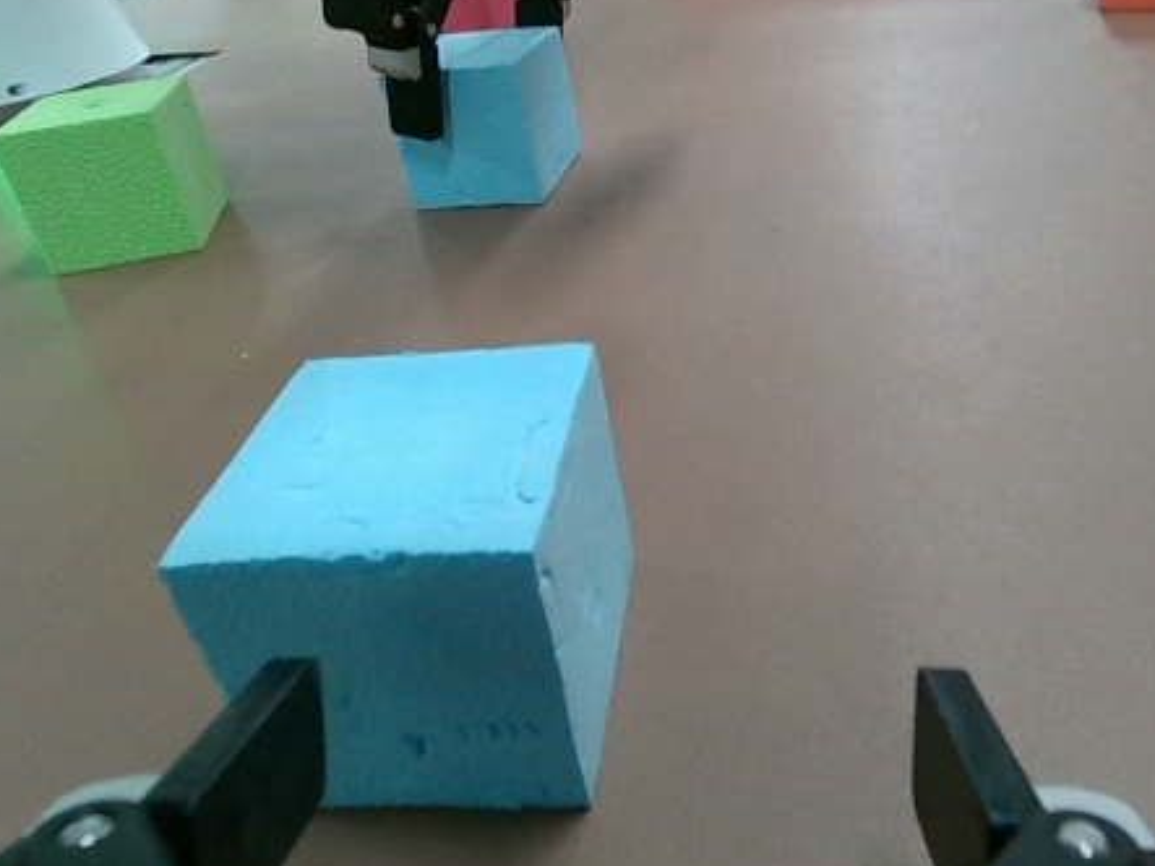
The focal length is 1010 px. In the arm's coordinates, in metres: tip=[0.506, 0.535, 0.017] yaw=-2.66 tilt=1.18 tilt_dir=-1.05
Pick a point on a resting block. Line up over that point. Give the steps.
Resting block: pixel (413, 530)
Going straight down, the gripper lands at: (652, 796)
Offset right in the picture ≈ -0.029 m
Offset up in the picture ≈ 0.005 m
Picture right, in the arm's axes = (cos(yaw), sin(yaw)) = (cos(-2.66), sin(-2.66)) = (-0.886, -0.463)
Picture up, in the arm's axes = (-sin(yaw), cos(yaw)) = (0.463, -0.886)
Move = offset right × picture right + offset up × picture up = -0.029 × (-0.886, -0.463) + 0.005 × (0.463, -0.886) = (0.028, 0.009) m
New position = tip + move = (0.506, 0.535) + (0.028, 0.009) = (0.534, 0.544) m
Length of the move = √(0.028² + 0.009²) = 0.029 m
Already lined up (within 0.02 m)? 0.029 ≥ 0.02, so no
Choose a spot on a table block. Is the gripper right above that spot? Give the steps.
Table block: pixel (512, 144)
Going straight down, the gripper lands at: (652, 796)
Offset right in the picture ≈ -0.061 m
Offset up in the picture ≈ 0.286 m
Picture right, in the arm's axes = (cos(yaw), sin(yaw)) = (cos(-2.66), sin(-2.66)) = (-0.886, -0.463)
Picture up, in the arm's axes = (-sin(yaw), cos(yaw)) = (0.463, -0.886)
Move = offset right × picture right + offset up × picture up = -0.061 × (-0.886, -0.463) + 0.286 × (0.463, -0.886) = (0.186, -0.225) m
New position = tip + move = (0.506, 0.535) + (0.186, -0.225) = (0.692, 0.310) m
Length of the move = √(0.186² + (-0.225)²) = 0.292 m
Lined up (within 0.02 m)? 0.292 ≥ 0.02, so no
